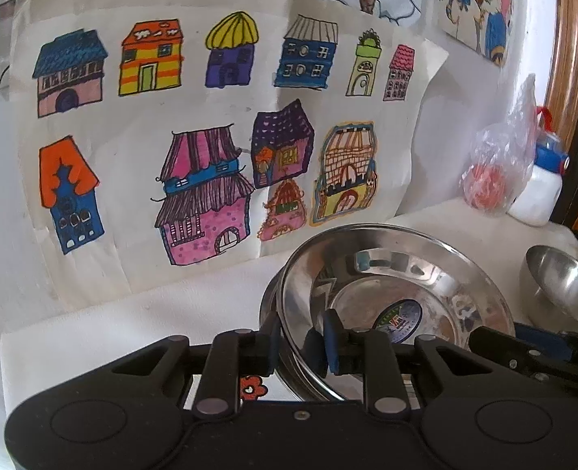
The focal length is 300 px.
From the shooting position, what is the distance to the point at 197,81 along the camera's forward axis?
175 millimetres

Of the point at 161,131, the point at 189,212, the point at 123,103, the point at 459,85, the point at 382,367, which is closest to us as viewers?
the point at 382,367

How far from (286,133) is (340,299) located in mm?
134

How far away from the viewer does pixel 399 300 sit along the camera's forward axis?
0.19 metres

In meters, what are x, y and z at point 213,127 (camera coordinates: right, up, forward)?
(-0.053, 0.075, 0.199)

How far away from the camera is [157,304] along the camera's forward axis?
21.7 cm

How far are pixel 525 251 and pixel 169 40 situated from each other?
0.46m

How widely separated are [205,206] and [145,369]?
16.6cm

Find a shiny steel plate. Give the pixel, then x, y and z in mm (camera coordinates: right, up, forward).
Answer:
[441,290], at (109, -40, 197)

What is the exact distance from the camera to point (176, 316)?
0.692 ft

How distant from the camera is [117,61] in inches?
5.48

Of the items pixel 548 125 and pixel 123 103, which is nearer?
pixel 123 103

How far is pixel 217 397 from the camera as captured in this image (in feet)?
0.20

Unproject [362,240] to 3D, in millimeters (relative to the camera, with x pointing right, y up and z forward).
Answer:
(52, -4, 213)

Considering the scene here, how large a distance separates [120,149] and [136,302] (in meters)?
0.12

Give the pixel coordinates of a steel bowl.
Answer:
(571, 286)

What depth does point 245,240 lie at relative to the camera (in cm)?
26.8

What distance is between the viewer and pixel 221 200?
0.763 ft

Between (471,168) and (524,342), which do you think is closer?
(524,342)
